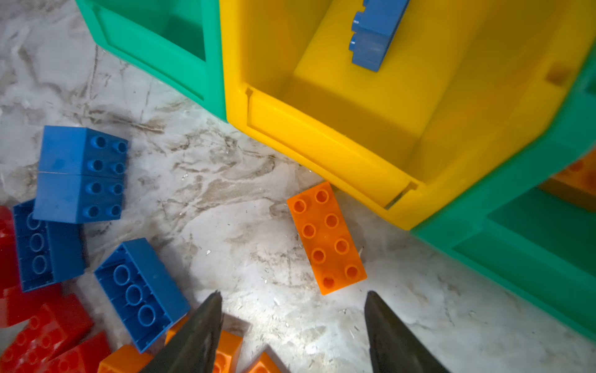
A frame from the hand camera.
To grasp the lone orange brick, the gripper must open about 32 mm.
